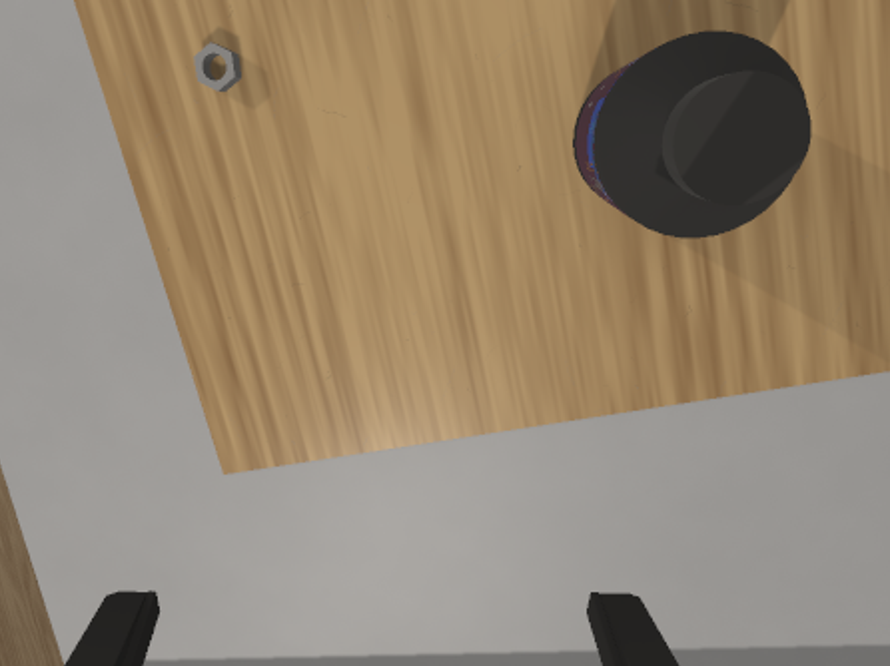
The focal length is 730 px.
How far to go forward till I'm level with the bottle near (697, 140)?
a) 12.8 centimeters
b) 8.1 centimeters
b

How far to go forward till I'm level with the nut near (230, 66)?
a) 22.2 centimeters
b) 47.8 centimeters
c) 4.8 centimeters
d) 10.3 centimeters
a

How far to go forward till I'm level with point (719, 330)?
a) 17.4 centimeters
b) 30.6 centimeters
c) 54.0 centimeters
a

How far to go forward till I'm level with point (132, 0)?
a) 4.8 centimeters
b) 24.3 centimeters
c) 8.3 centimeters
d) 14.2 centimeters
b

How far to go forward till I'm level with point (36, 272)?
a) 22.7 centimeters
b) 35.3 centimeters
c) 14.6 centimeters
a

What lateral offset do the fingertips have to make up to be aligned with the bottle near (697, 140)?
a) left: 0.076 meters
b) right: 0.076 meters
b

